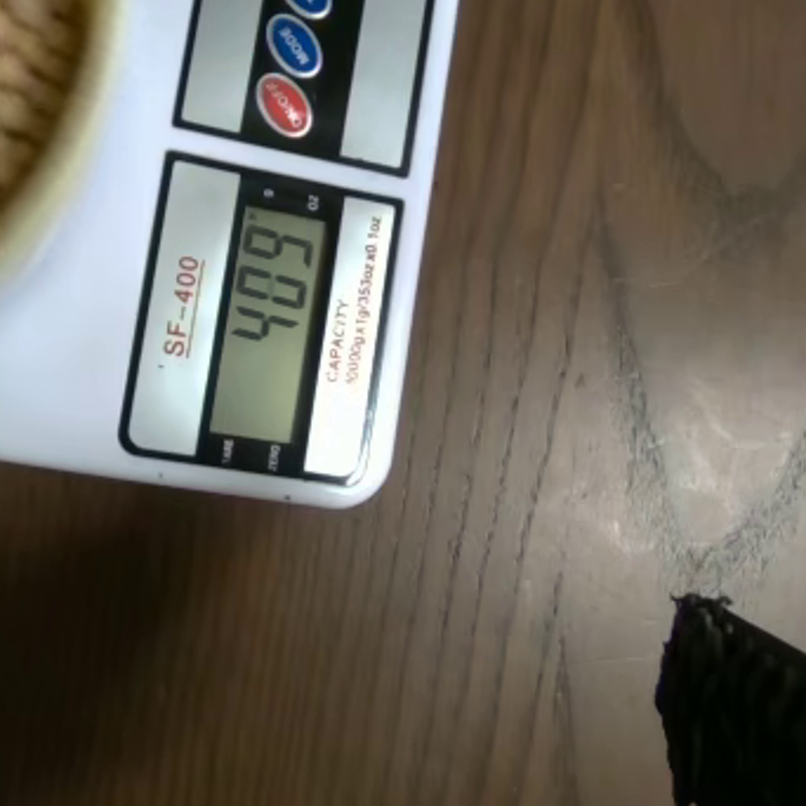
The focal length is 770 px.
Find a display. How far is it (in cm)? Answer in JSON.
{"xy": [276, 262], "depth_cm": 17.5}
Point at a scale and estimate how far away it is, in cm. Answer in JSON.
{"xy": [182, 359], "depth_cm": 17.0}
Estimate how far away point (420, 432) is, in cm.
19.6
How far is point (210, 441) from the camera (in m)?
0.170
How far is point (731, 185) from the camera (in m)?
0.208
